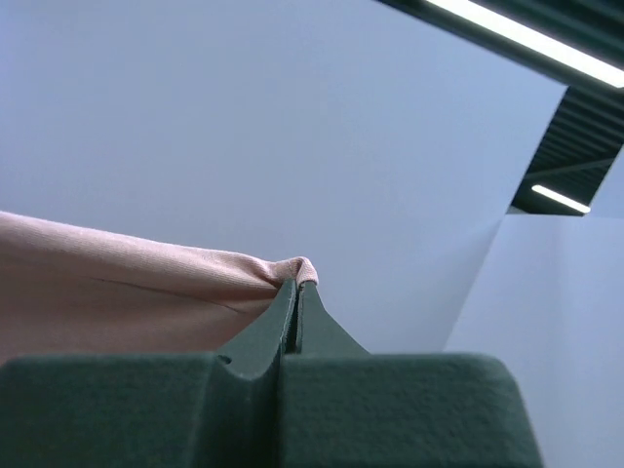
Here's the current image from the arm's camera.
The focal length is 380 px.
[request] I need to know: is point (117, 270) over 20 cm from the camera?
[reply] No.
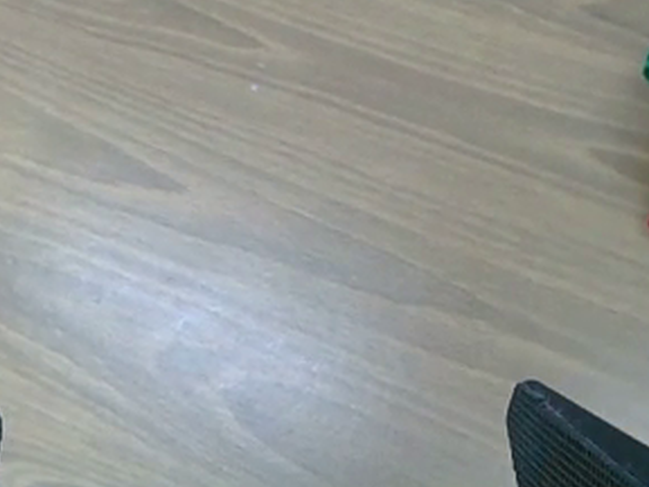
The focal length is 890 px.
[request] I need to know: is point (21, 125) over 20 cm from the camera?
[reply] Yes.
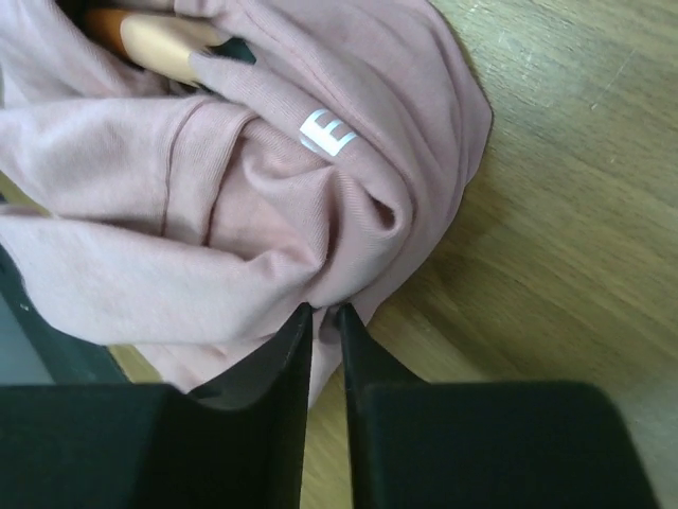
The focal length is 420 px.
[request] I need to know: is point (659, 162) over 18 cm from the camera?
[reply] No.
